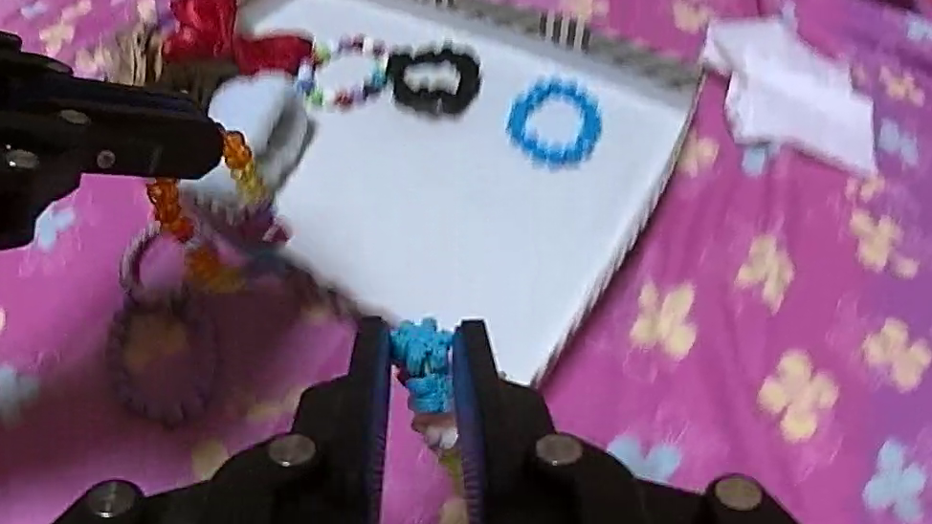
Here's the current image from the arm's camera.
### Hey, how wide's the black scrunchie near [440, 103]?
Roughly 5.7 centimetres.

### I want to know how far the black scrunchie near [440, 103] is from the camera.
Close to 34.6 centimetres.

